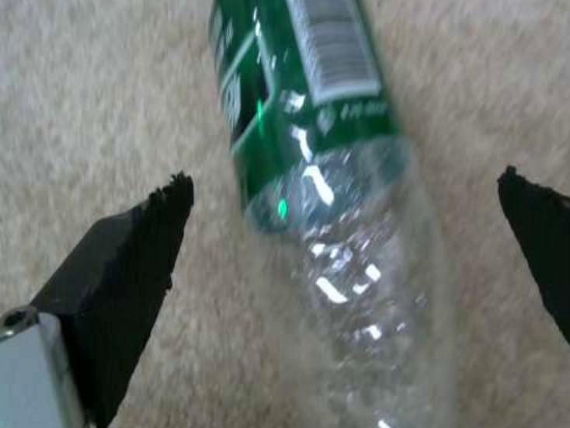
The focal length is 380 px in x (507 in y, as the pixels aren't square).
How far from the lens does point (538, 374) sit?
11.2cm

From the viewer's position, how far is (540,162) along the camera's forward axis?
128 millimetres

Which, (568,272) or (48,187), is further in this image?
(48,187)

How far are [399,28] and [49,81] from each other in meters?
0.15

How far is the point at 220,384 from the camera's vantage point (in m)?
0.13

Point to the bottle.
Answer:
[318,144]

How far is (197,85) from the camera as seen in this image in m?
0.16

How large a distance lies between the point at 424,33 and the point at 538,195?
73mm

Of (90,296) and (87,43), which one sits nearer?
(90,296)

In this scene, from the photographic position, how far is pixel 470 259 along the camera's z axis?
0.12m

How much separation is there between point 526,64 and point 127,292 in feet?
0.49

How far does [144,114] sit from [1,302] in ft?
0.24

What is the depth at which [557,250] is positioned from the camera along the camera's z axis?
91 millimetres

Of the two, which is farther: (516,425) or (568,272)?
(516,425)

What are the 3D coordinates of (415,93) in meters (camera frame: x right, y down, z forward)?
(0.051, -0.035, 0.142)

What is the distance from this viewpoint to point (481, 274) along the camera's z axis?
12.1cm

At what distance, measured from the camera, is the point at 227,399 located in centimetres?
12.6

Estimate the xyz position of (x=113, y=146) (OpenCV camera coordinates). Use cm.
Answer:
(-6.9, -2.1, 15.9)
